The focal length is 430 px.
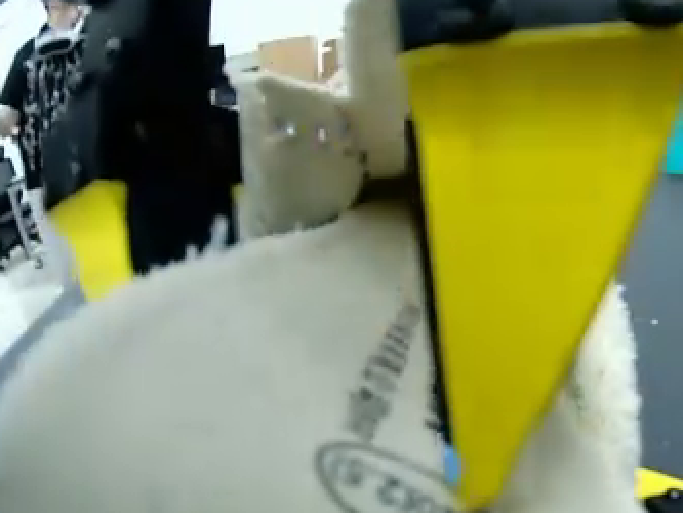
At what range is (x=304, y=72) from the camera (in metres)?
1.70

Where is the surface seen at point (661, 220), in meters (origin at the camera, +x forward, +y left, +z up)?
(0.246, -0.225, 0.032)

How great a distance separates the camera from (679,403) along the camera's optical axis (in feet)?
0.34

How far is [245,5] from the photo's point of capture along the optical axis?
2762 mm

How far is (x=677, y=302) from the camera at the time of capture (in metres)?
0.16

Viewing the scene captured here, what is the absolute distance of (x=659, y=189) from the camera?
1.019ft

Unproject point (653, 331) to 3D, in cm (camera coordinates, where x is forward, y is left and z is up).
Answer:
(14.1, -12.7, -2.9)

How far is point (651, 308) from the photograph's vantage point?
15.6 centimetres

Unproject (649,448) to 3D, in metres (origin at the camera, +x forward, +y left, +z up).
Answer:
(0.094, -0.089, -0.057)

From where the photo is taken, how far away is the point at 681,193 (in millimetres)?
299

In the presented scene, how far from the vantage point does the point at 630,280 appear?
18.0 centimetres

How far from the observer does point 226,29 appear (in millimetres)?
2881
